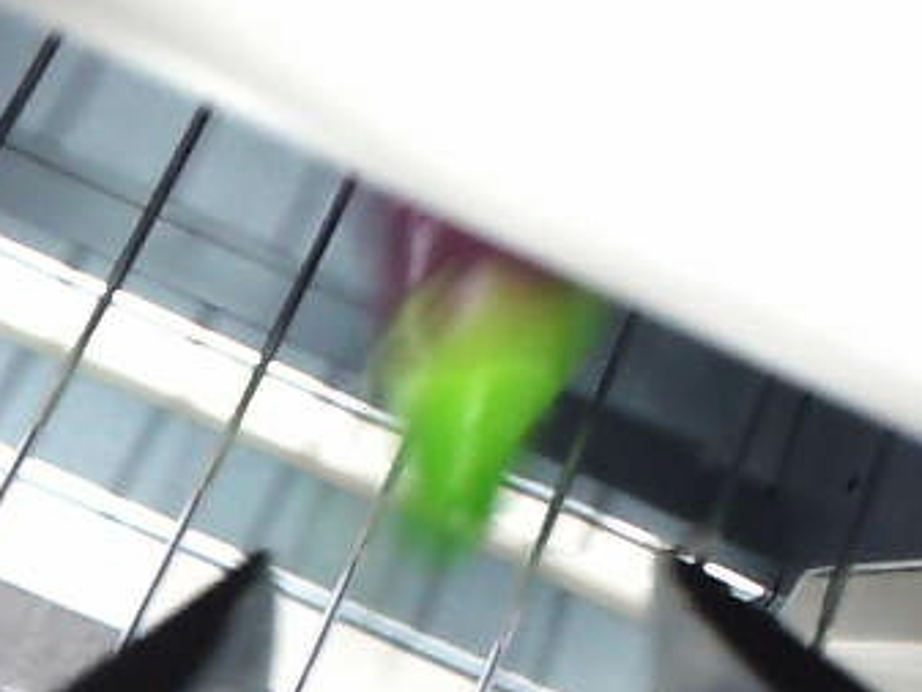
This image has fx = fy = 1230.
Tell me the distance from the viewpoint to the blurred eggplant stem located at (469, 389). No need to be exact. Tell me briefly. The camera is 6 inches from the blurred eggplant stem located at (469, 389).
